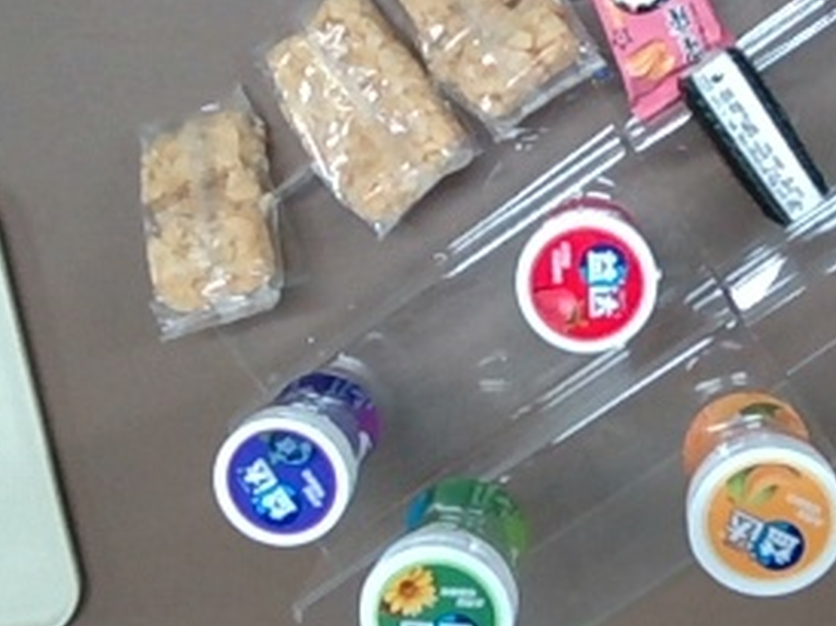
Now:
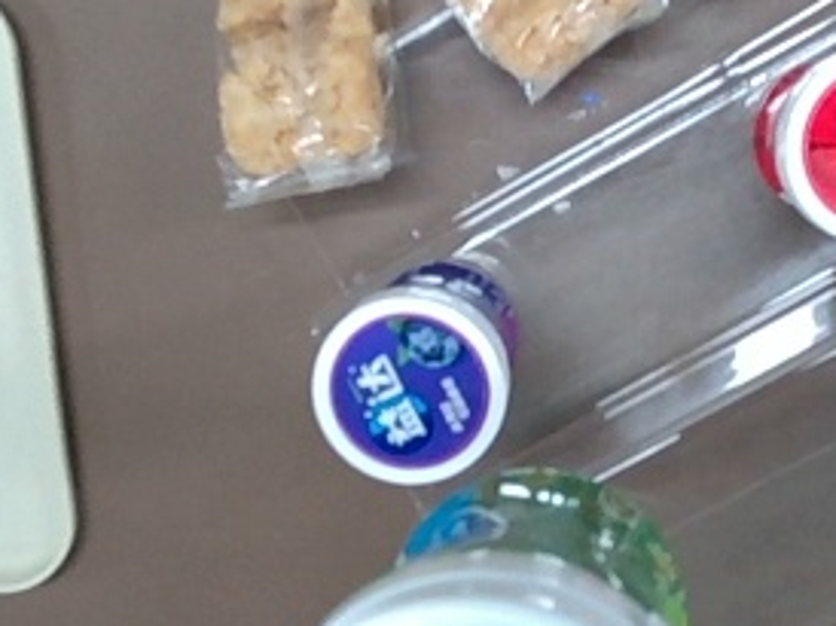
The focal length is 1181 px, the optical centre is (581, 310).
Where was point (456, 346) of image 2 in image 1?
[309, 448]
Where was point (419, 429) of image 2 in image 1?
[291, 507]
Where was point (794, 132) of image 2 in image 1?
[523, 280]
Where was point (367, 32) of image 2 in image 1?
[253, 195]
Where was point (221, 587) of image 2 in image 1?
[198, 621]
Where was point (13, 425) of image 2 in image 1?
[24, 512]
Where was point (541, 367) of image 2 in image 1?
[423, 429]
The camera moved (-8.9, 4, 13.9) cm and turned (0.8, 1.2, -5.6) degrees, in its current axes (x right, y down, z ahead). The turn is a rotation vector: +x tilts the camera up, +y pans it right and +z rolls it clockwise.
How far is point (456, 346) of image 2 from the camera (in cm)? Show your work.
Same point in image 1: (309, 448)
Lens distortion: small
With the camera's turn undone = (309, 448) rotated by (-0.8, -1.2, 5.6) degrees = (269, 437)
Shift in x = 269 - 456 = -187 px
Pixels from centre = 269 - 581 = -312 px
Depth = (focal length * move right - pixels from centre * move ahead) / shift = (1181 * (-8.9) - (-312) * 13.9) / (-187) = (-10510.9 - (-4336.8)) / (-187) = -6174.1 / (-187) = 33.0 cm
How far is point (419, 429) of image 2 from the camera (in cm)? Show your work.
Same point in image 1: (291, 507)
Lens distortion: small
With the camera's turn undone = (291, 507) rotated by (-0.8, -1.2, 5.6) degrees = (245, 494)
Shift in x = 245 - 419 = -174 px
Pixels from centre = 245 - 581 = -336 px
Depth = (focal length * move right - pixels from centre * move ahead) / shift = (1181 * (-8.9) - (-336) * 13.9) / (-174) = (-10510.9 - (-4670.4)) / (-174) = -5840.5 / (-174) = 33.6 cm
